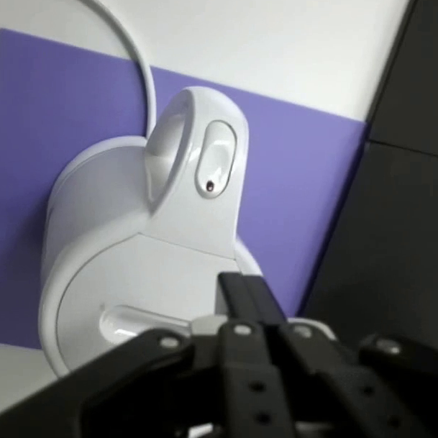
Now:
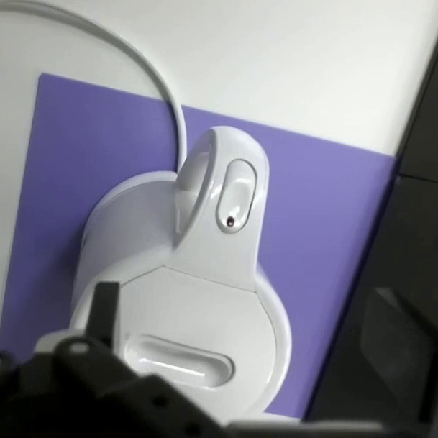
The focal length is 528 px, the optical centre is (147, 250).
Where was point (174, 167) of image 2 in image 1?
[143, 132]
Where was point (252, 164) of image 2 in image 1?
[232, 125]
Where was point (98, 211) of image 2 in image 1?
[63, 179]
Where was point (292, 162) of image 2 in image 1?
[264, 127]
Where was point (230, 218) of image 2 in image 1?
[210, 182]
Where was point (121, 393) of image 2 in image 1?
on the gripper
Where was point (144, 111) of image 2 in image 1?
[110, 72]
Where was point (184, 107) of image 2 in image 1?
[153, 68]
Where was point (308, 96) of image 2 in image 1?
[280, 58]
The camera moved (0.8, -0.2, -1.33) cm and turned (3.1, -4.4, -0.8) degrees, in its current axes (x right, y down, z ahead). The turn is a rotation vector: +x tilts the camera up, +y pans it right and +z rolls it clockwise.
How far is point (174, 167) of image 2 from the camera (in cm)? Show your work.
Same point in image 1: (143, 132)
Lens distortion: small
Corrected for the turn = (143, 132) rotated by (-3.1, 4.4, 0.8) degrees = (185, 162)
Disparity in x = 185 - 174 = 11 px
Pixels from centre = 185 - 147 = 38 px
Depth = (focal length * move right - pixels from centre * move ahead) / disparity = (528 * 0.8 - 38 * (-1.33)) / 11 = (422.4 - (-50.54)) / 11 = 472.94 / 11 = 43.0 cm
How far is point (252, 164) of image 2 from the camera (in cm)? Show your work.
Same point in image 1: (232, 125)
Lens distortion: small
Corrected for the turn = (232, 125) rotated by (-3.1, 4.4, 0.8) degrees = (275, 155)
Disparity in x = 275 - 252 = 23 px
Pixels from centre = 275 - 147 = 128 px
Depth = (focal length * move right - pixels from centre * move ahead) / disparity = (528 * 0.8 - 128 * (-1.33)) / 23 = (422.4 - (-170.24)) / 23 = 592.64 / 23 = 25.8 cm
